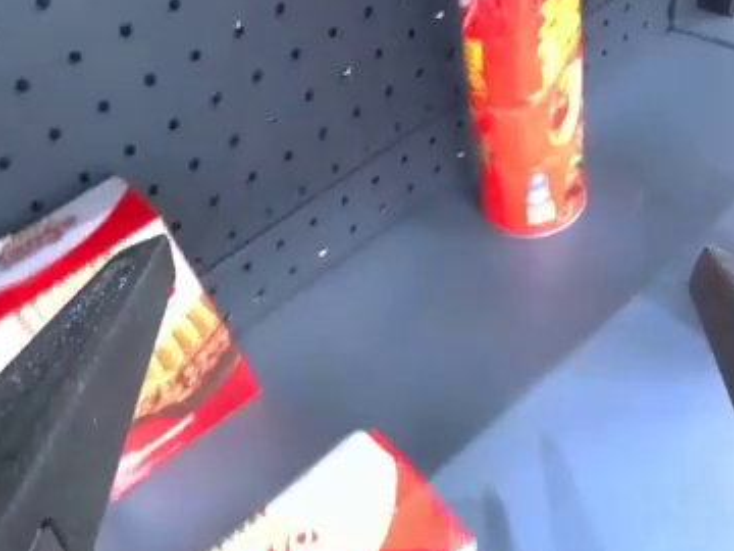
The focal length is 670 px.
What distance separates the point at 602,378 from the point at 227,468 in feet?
0.65

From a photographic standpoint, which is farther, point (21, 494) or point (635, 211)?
point (635, 211)

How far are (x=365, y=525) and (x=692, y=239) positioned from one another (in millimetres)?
318

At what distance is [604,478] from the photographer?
0.31m

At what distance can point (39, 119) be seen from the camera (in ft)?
0.96

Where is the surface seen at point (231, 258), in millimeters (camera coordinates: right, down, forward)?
(-76, -9, 386)

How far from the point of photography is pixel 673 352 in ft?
1.15

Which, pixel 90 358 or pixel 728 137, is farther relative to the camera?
pixel 728 137

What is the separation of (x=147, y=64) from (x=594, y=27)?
1.015 feet

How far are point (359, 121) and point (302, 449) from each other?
0.617ft

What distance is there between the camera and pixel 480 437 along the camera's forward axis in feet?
1.10

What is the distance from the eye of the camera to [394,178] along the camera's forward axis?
43.5cm

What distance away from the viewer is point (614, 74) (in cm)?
50.8

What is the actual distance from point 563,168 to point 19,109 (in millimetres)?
277

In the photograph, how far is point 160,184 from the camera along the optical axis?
340 mm

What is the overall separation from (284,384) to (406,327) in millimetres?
77

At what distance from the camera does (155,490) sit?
1.145 ft

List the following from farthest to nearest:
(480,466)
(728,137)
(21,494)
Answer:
(728,137), (480,466), (21,494)

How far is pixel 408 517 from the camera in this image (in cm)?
16.5

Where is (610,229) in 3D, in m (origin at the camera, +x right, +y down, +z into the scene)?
(0.150, -0.028, 0.419)

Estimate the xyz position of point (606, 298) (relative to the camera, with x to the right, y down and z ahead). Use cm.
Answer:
(13.5, 1.4, 38.2)

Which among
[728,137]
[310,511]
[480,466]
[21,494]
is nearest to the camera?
[21,494]

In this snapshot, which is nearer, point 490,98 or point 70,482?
point 70,482
